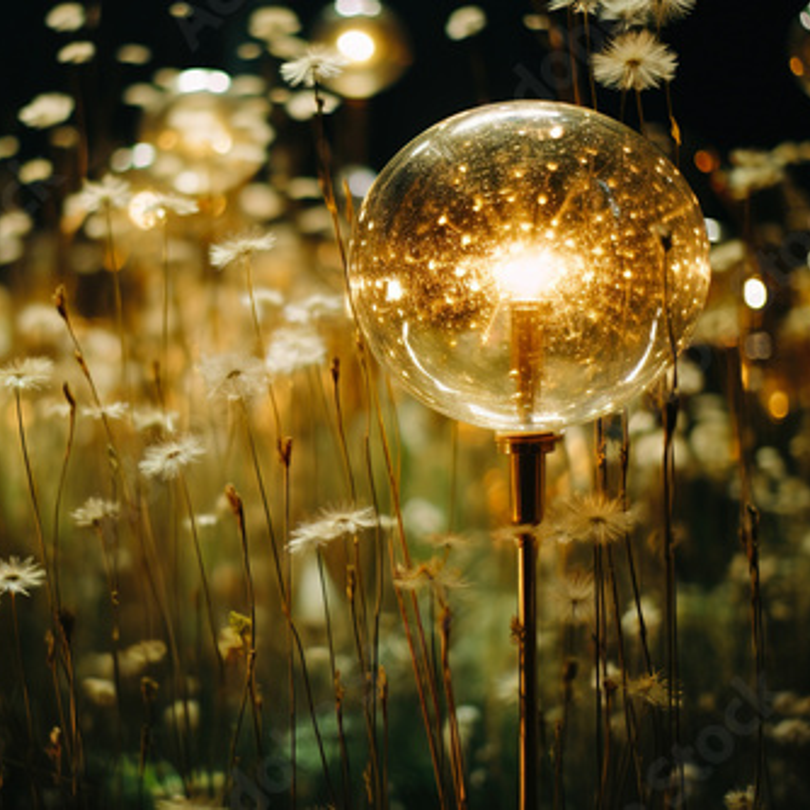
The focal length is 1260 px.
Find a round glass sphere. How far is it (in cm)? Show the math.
Position in the image: (527, 265)
Edge pixels: (350, 287), (706, 243)
Span in the image = sqrt((706 - 350)^2 + (287 - 243)^2) = 359 px
Real span ≈ 14.6 cm
Distance from the camera = focal length * real span / span in the image = 1260 * 14.6 / 359 = 51.2 cm
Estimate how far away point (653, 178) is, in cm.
51.3
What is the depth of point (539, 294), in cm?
51.0
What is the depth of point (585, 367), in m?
0.514
